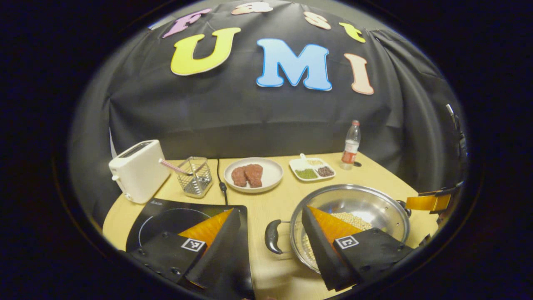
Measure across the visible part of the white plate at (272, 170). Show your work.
Actual size: about 21.7 cm
Edge pixels: (224, 177), (283, 173)
Apparent size = sqrt((283 - 224)^2 + (177 - 173)^2) = 59 px
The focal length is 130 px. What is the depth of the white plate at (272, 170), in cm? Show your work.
Distance = focal length * actual size / apparent size = 130 * 21.7 / 59 = 47.8 cm
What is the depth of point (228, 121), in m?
0.548
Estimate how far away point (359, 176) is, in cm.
43.7
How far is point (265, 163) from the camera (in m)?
0.552
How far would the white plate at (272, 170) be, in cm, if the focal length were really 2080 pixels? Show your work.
Distance = focal length * actual size / apparent size = 2080 * 21.7 / 59 = 765.0 cm
